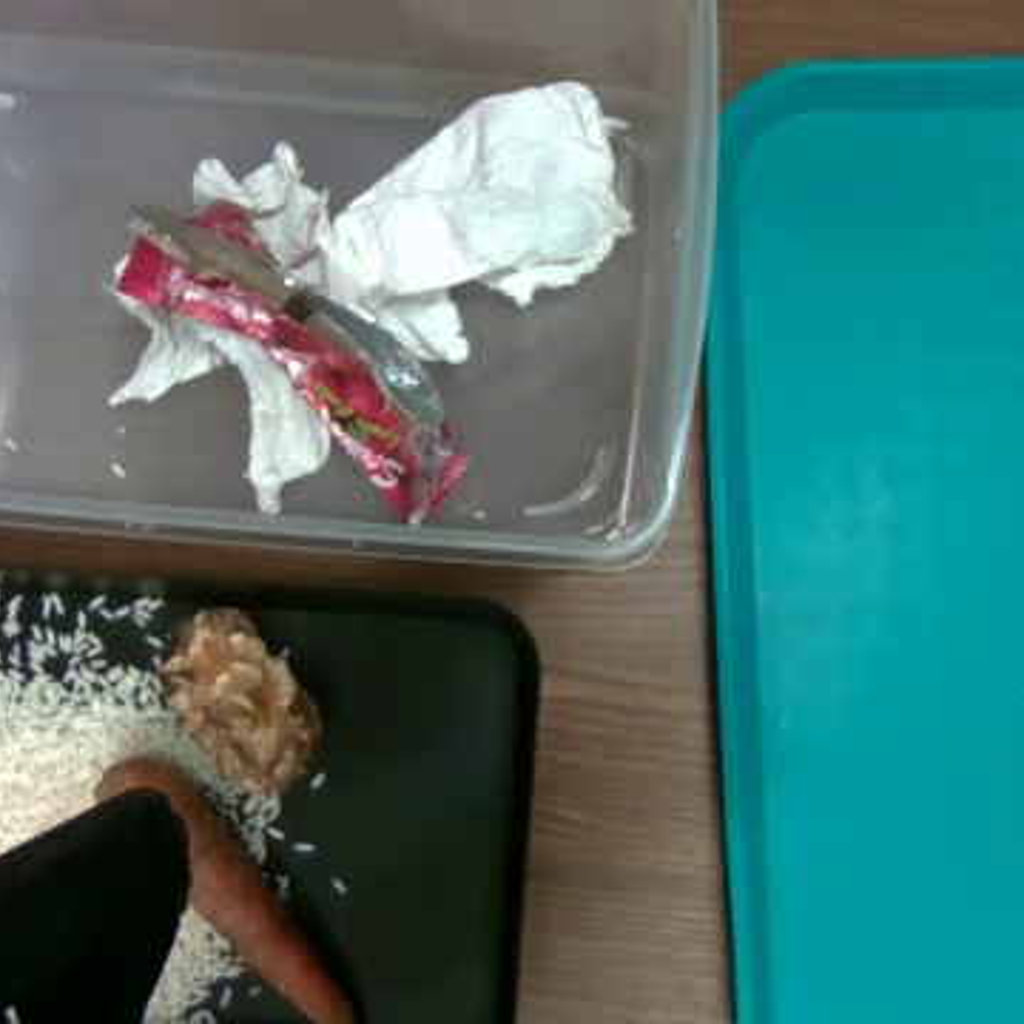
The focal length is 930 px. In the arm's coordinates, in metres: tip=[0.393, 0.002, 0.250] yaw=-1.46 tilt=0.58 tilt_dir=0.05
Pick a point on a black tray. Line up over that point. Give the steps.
Black tray: pixel (413, 667)
Spot straight below the gripper: (594, 689)
Gap right in the image ≈ -0.067 m
Gap up in the image ≈ 0.007 m
Image right, in the arm's axes = (cos(yaw), sin(yaw)) = (cos(-1.46), sin(-1.46)) = (0.111, -0.994)
Image up, in the arm's axes = (-sin(yaw), cos(yaw)) = (0.994, 0.111)
Move = gap right · image right + gap up · image up = -0.067 · (0.111, -0.994) + 0.007 · (0.994, 0.111) = (0.000, 0.067) m
New position = tip + move = (0.393, 0.002) + (0.000, 0.067) = (0.393, 0.069) m
Distance to move = √(0.000² + 0.067²) = 0.067 m
Lined up already (within 0.02 m)? 0.067 ≥ 0.02, so no
